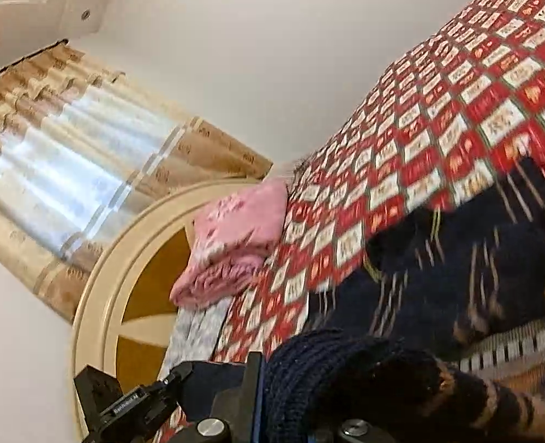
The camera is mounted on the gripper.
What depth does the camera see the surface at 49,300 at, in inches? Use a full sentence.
The depth of the surface at 49,300 is 42 in.

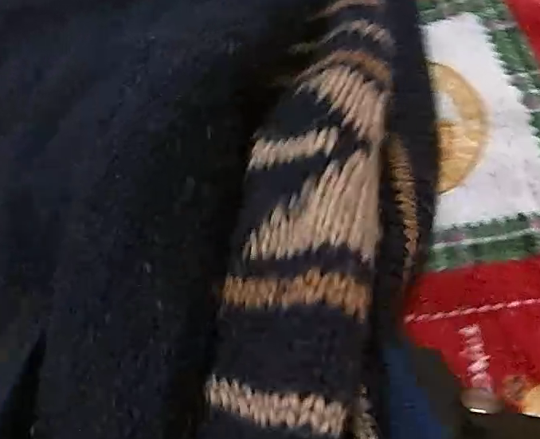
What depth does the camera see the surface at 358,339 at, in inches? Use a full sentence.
The depth of the surface at 358,339 is 3 in.

